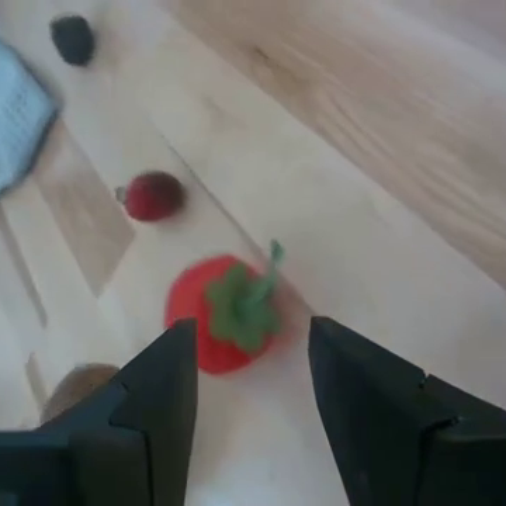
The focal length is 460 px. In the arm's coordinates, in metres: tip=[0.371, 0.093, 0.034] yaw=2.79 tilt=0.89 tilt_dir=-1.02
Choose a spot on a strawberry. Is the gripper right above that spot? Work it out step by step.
Strawberry: pixel (224, 316)
Where the gripper would land: (349, 332)
Gap right in the picture: about -0.023 m
Gap up in the picture: about 0.004 m
Picture right, in the arm's axes = (cos(yaw), sin(yaw)) = (cos(2.79), sin(2.79)) = (-0.939, 0.344)
Picture up, in the arm's axes = (-sin(yaw), cos(yaw)) = (-0.344, -0.939)
Move = gap right * picture right + gap up * picture up = -0.023 * (-0.939, 0.344) + 0.004 * (-0.344, -0.939) = (0.020, -0.012) m
Target = tip + move = (0.371, 0.093) + (0.020, -0.012) = (0.391, 0.081) m
Length of the move = sqrt(0.020^2 + (-0.012)^2) = 0.023 m
Lined up (within 0.02 m)? 0.023 >= 0.02, so no
